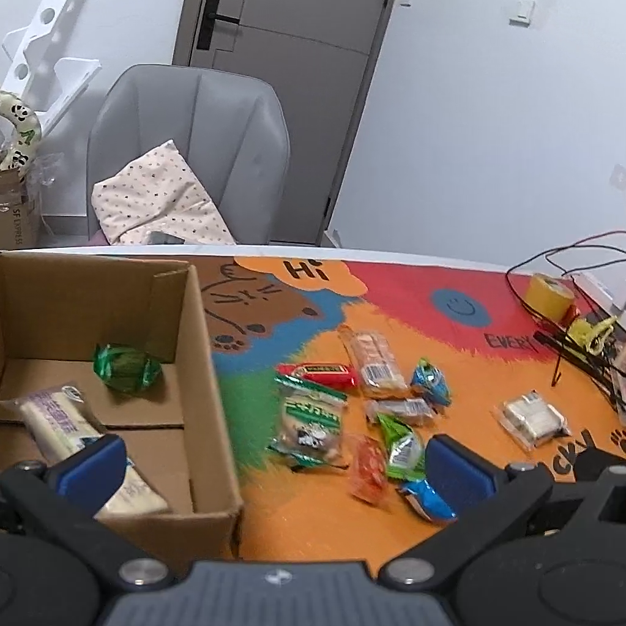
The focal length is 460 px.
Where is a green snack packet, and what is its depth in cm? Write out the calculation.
Location: (127, 369)
Edges: (123, 392), (129, 347)
Span in the image = √((129 − 123)² + (392 − 347)²) = 45 px
Actual span ≈ 3.3 cm
Distance = focal length × actual span ÷ span in the image = 460 × 3.3 ÷ 45 = 33.7 cm
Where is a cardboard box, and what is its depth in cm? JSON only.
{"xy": [35, 314], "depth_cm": 30.8}
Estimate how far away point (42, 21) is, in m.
1.209
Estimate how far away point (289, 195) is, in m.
2.082
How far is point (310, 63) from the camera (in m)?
1.693
